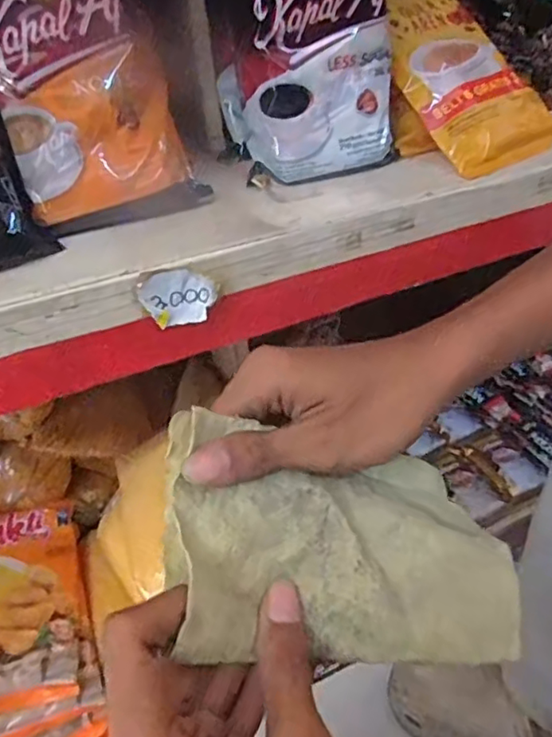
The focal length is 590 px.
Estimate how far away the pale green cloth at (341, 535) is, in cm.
25.1
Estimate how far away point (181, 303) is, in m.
0.329
